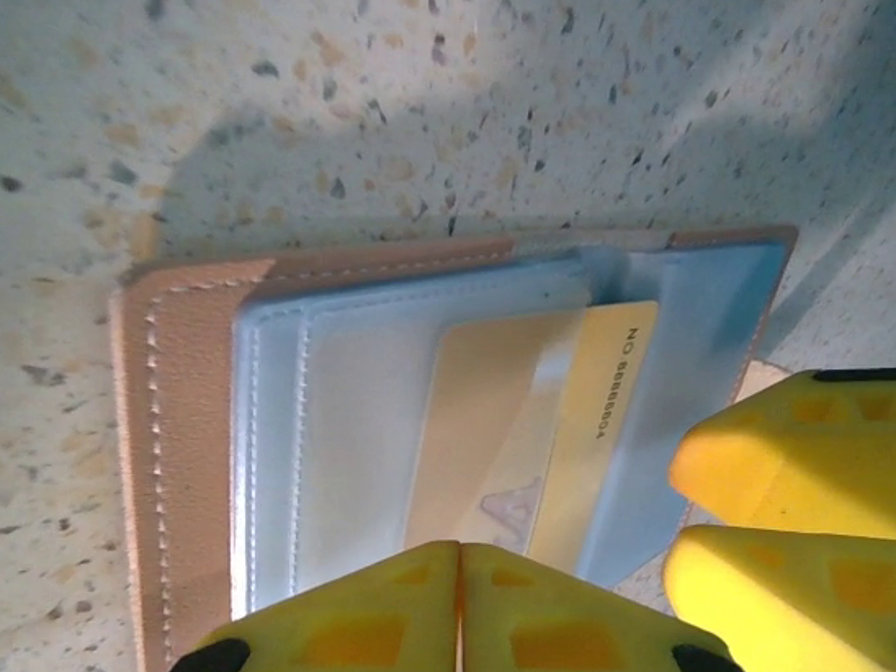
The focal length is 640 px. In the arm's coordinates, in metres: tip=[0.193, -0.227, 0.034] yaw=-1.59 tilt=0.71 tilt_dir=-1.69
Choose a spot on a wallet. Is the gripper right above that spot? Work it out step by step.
Wallet: at (710, 282)
Where the gripper would land: (395, 512)
Offset right in the image ≈ 0.083 m
Offset up in the image ≈ 0.017 m
Image right, in the arm's axes = (cos(yaw), sin(yaw)) = (cos(-1.59), sin(-1.59)) = (-0.019, -1.000)
Image up, in the arm's axes = (-sin(yaw), cos(yaw)) = (1.000, -0.019)
Move = offset right × image right + offset up × image up = 0.083 × (-0.019, -1.000) + 0.017 × (1.000, -0.019) = (0.015, -0.083) m
Target = tip + move = (0.193, -0.227) + (0.015, -0.083) = (0.208, -0.310) m
Distance to move = √(0.015² + (-0.083)²) = 0.084 m
Lined up (within 0.02 m)? 0.084 ≥ 0.02, so no
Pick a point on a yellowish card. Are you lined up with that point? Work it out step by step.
Yellowish card: at (612, 342)
Where the gripper would land: (395, 512)
Offset right in the image ≈ 0.050 m
Offset up in the image ≈ 0.015 m
Image right, in the arm's axes = (cos(yaw), sin(yaw)) = (cos(-1.59), sin(-1.59)) = (-0.019, -1.000)
Image up, in the arm's axes = (-sin(yaw), cos(yaw)) = (1.000, -0.019)
Move = offset right × image right + offset up × image up = 0.050 × (-0.019, -1.000) + 0.015 × (1.000, -0.019) = (0.014, -0.050) m
Target = tip + move = (0.193, -0.227) + (0.014, -0.050) = (0.207, -0.277) m
Distance to move = √(0.014² + (-0.050)²) = 0.052 m
Lined up (within 0.02 m)? 0.052 ≥ 0.02, so no
